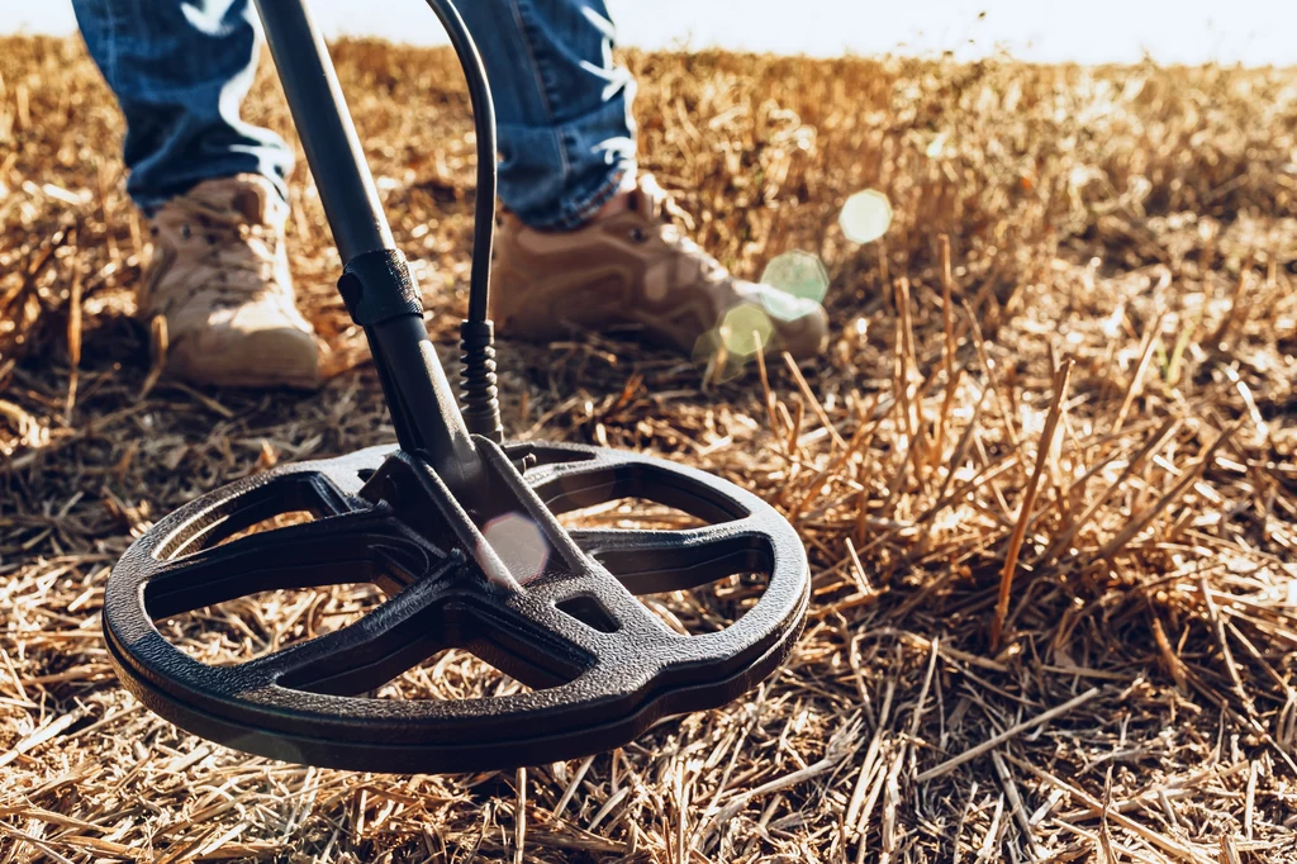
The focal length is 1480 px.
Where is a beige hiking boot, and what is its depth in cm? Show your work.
Position in the image: (639, 284)
Endpoints: (495, 261), (825, 316)
Span in pixels = sqrt((825 - 495)^2 + (316 - 261)^2) = 335 px
True span: about 27.5 cm
Distance = focal length * true span / span in pixels = 1480 * 27.5 / 335 = 121.5 cm
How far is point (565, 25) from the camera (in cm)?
107.6
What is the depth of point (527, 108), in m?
1.106
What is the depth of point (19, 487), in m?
1.021
